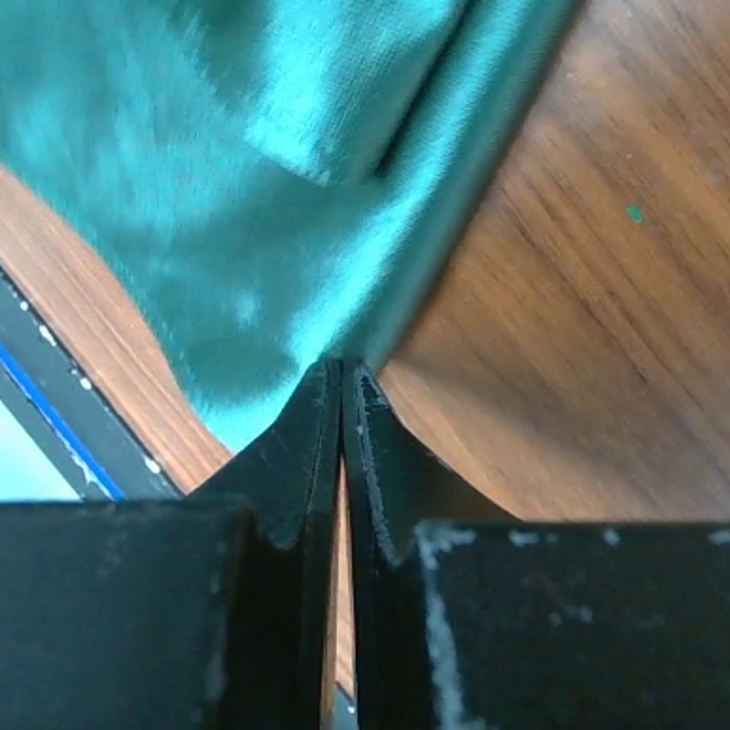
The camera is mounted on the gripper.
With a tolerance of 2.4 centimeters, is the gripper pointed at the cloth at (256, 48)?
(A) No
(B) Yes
A
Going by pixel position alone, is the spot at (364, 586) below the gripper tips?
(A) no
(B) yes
B
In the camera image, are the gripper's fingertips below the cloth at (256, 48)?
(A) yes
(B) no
A
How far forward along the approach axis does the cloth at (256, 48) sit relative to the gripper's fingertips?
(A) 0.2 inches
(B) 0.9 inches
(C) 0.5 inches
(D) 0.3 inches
B
